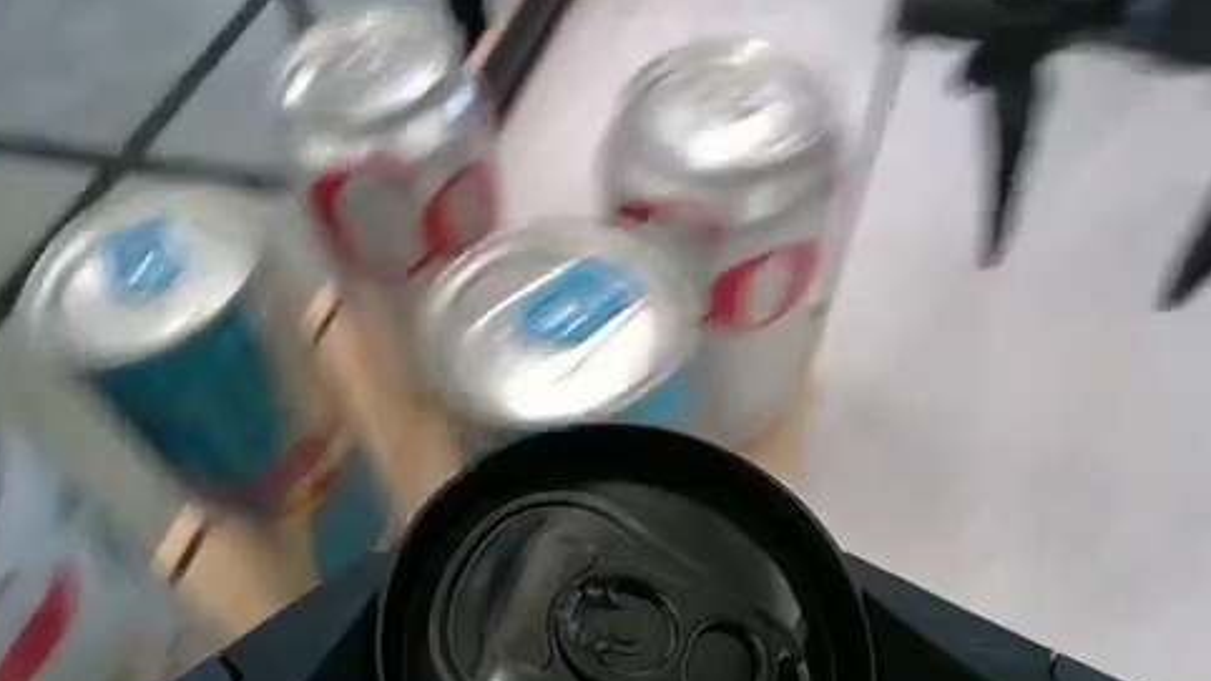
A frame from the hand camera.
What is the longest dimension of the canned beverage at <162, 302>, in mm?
116 mm end to end.
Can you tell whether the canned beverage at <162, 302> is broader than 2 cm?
Yep
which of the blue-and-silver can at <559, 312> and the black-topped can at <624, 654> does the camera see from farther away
The farther one is the blue-and-silver can.
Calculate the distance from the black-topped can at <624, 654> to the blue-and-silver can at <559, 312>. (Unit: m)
Approximately 0.090 m.
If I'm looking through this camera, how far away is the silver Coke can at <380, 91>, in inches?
It's 9.0 in away.
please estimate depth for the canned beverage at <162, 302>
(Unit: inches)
Maybe 6.8 in.
